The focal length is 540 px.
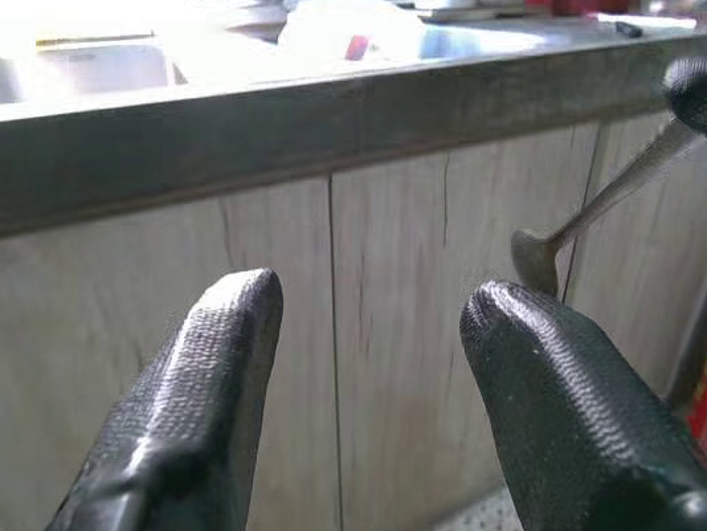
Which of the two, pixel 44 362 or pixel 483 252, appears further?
pixel 483 252

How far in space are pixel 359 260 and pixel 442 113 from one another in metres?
0.18

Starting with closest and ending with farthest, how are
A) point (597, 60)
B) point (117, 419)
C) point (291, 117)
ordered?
point (117, 419), point (291, 117), point (597, 60)

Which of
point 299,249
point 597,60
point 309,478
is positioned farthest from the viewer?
point 309,478

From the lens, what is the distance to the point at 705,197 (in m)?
0.89

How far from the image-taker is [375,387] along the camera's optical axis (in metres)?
0.71

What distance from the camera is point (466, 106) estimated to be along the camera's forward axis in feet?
1.85

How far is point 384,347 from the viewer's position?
685mm

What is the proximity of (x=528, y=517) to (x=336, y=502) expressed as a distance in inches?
30.62

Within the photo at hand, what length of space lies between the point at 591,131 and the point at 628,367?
2.278ft

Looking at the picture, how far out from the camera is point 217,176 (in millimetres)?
468

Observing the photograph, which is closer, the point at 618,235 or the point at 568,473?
the point at 568,473

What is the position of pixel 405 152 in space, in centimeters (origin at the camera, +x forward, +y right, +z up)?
(55.5, 5.4, 11.6)

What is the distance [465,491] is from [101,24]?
1.00 metres

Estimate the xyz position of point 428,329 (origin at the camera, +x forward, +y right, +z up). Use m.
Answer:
(0.709, 0.097, -0.082)

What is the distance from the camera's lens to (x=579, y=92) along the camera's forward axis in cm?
63.7

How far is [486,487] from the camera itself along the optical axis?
3.234 ft

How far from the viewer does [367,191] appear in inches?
22.10

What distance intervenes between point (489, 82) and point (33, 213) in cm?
44.7

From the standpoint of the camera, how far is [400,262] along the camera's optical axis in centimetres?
63.1

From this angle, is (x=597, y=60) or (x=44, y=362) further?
(x=597, y=60)

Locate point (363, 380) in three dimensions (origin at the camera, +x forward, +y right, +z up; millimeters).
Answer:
(695, 12, -146)

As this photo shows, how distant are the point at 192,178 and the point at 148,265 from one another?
9.4cm
